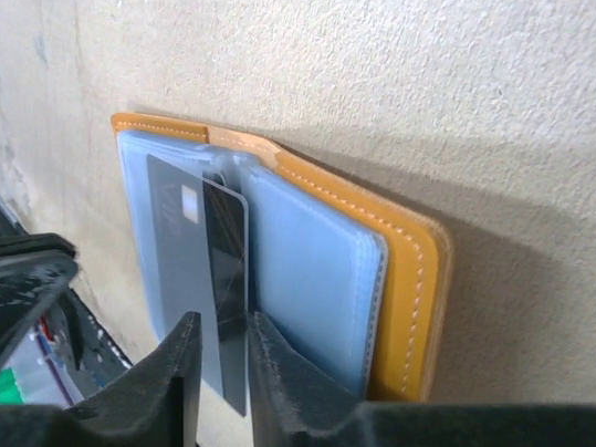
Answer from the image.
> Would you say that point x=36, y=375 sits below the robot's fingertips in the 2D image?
yes
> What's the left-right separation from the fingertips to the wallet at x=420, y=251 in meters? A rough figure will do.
right: 0.04
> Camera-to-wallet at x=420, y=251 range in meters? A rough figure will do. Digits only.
0.09
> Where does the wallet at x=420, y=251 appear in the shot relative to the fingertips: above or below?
above
